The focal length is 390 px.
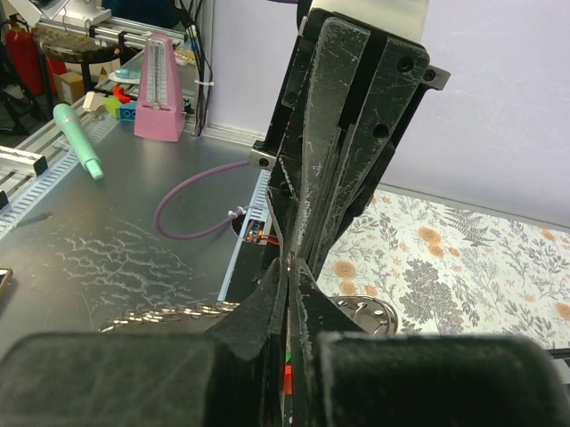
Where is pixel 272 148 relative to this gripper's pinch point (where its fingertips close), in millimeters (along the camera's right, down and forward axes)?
(-9, -60, 85)

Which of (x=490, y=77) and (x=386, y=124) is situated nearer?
(x=386, y=124)

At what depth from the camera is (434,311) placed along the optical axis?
610mm

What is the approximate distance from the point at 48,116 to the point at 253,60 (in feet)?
6.219

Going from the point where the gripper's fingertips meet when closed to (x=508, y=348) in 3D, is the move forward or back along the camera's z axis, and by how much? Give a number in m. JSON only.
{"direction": "back", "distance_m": 0.117}

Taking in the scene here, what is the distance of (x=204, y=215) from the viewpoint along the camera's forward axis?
0.680 metres

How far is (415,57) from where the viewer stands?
0.173 metres

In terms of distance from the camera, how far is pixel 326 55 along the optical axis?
175 mm

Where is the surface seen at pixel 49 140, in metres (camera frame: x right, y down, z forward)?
(-0.468, -0.146, 0.769)

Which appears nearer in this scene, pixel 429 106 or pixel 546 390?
pixel 546 390

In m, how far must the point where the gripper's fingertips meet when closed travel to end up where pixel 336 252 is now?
0.535

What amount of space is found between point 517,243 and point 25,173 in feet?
3.131

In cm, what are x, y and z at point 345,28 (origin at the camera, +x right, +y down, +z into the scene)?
(2.7, -8.2, 17.1)

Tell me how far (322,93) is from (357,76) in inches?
0.70

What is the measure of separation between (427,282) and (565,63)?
0.505 m

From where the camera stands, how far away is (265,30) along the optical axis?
30.24 inches

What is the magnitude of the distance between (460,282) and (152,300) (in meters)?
0.509

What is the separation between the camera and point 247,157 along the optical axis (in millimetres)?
844

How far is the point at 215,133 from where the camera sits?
89.3cm

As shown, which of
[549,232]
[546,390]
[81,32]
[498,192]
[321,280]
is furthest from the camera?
[81,32]

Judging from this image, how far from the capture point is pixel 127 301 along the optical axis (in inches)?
20.78

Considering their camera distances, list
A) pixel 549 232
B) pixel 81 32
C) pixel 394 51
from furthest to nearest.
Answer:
pixel 81 32, pixel 549 232, pixel 394 51

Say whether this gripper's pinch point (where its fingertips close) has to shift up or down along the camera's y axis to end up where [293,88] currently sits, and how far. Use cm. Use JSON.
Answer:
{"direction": "up", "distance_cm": 8.5}

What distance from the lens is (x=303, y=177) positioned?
175 millimetres

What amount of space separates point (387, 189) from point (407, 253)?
208 millimetres

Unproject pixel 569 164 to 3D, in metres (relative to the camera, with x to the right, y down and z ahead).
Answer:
(0.641, -0.111, 0.849)

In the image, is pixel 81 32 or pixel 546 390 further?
pixel 81 32
